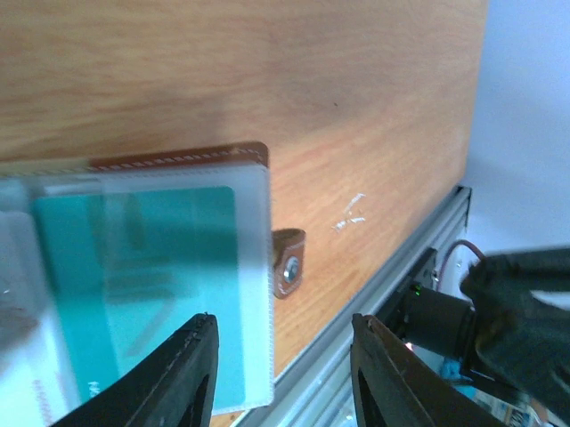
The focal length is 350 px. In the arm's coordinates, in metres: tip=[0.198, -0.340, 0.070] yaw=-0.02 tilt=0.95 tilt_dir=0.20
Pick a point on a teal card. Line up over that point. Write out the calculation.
Teal card: at (134, 267)
Going straight down, the gripper lands at: (221, 304)
Error right in the image ≈ -0.019 m
Error up in the image ≈ 0.016 m
Image right, in the arm's axes = (cos(yaw), sin(yaw)) = (cos(-0.02), sin(-0.02)) = (1.000, -0.020)
Image up, in the arm's axes = (-sin(yaw), cos(yaw)) = (0.020, 1.000)
Move = error right × image right + error up × image up = -0.019 × (1.000, -0.020) + 0.016 × (0.020, 1.000) = (-0.019, 0.016) m
New position = tip + move = (0.198, -0.340) + (-0.019, 0.016) = (0.179, -0.324) m
Distance to move = √((-0.019)² + 0.016²) = 0.025 m
Lined up to begin with (within 0.02 m)? 0.025 ≥ 0.02, so no
